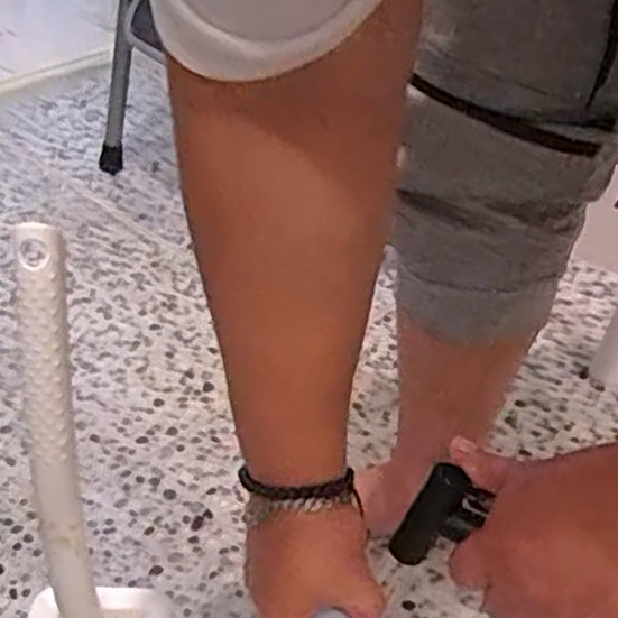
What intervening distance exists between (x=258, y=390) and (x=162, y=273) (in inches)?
27.36

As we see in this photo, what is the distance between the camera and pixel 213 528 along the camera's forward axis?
0.731m

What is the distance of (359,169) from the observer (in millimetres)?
347

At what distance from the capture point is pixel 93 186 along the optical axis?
1.193 m

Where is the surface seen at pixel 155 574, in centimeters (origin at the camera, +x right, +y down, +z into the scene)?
(-13.1, 22.6, 68.3)

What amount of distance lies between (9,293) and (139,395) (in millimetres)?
229

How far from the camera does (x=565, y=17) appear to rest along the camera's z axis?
1.554 ft

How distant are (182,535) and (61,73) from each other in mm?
980

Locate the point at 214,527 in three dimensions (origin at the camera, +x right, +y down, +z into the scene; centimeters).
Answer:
(-8.6, 19.8, 73.2)

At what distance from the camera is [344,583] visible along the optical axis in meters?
0.402

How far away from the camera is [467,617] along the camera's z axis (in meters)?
0.678

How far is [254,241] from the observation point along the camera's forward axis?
35.1 centimetres

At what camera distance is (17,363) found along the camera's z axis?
0.874 m

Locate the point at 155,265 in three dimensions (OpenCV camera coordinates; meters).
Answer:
(-0.194, -0.051, 1.059)

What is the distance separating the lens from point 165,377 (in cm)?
88.7

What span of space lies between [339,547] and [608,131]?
11.22 inches

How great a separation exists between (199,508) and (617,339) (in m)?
0.478

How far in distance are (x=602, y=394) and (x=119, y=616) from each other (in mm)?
610
